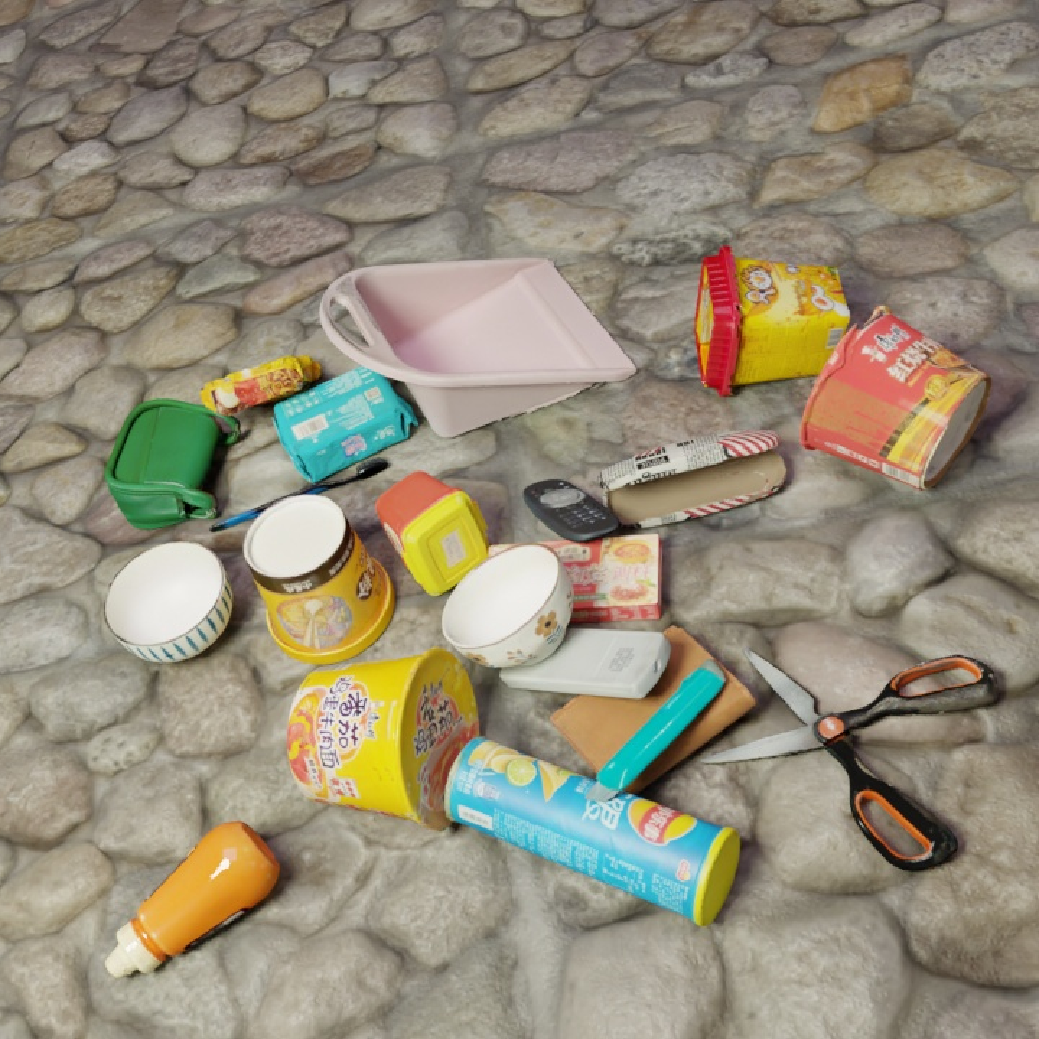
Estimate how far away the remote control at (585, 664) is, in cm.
106.7
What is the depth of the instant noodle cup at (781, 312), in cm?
123.6
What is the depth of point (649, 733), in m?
0.982
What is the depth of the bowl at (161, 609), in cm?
121.7
